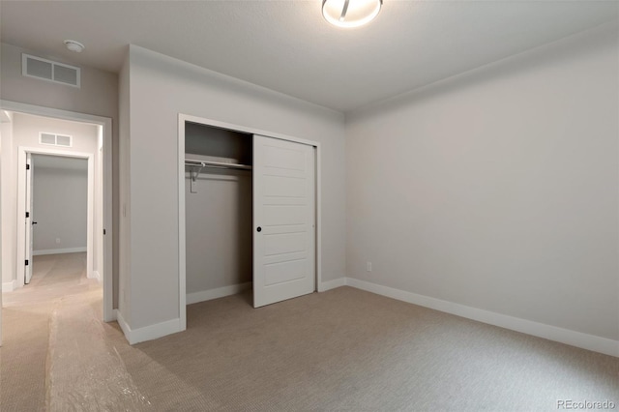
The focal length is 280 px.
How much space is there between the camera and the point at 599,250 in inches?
92.0

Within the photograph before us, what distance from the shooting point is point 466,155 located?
3100 mm

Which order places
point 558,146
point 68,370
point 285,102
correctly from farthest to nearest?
point 285,102
point 558,146
point 68,370

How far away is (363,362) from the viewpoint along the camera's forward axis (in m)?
2.18

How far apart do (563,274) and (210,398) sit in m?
3.05

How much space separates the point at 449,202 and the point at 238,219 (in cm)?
279

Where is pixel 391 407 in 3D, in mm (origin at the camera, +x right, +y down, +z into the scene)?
(493, 1216, 1687)

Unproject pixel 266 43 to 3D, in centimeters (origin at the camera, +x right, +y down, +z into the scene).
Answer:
(-39, -147, 252)

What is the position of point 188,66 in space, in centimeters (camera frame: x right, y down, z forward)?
(-124, -143, 286)

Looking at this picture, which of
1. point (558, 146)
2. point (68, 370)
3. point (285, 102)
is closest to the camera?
point (68, 370)

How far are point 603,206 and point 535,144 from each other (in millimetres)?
730

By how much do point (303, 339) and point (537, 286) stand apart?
2.25 metres

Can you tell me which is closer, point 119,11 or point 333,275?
point 119,11

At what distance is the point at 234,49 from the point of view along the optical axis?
2.62 metres

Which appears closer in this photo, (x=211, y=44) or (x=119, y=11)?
(x=119, y=11)

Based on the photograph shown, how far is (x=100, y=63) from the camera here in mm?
2838

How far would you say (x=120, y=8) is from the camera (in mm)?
2061

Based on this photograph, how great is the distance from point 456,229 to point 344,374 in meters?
2.07

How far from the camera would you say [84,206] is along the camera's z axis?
842 centimetres

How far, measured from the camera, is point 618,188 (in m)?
2.25

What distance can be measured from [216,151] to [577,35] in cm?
396

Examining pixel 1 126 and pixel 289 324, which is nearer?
pixel 289 324

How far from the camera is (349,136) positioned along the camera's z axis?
14.4 ft
